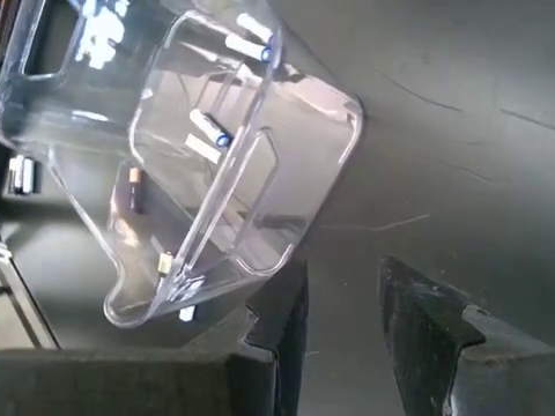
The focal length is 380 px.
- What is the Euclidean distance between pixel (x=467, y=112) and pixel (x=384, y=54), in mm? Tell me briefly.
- Measured in 3D, the distance from pixel (x=467, y=112) to pixel (x=384, y=54) is 65 mm.
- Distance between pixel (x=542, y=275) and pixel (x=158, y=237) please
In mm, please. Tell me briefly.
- The segment joining pixel (x=542, y=275) and pixel (x=158, y=237) has a length of 291 mm.
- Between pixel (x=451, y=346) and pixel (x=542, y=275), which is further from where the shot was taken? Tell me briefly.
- For pixel (x=542, y=275) versus pixel (x=451, y=346), the deeper object is pixel (x=542, y=275).
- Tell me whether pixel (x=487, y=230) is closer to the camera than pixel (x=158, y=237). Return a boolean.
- true
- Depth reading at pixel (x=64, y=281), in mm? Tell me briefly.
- Relative to the camera, pixel (x=64, y=281) sits at a depth of 450 mm.
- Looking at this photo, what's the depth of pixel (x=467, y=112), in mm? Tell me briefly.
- Pixel (x=467, y=112) lies at roughly 194 mm from the camera.
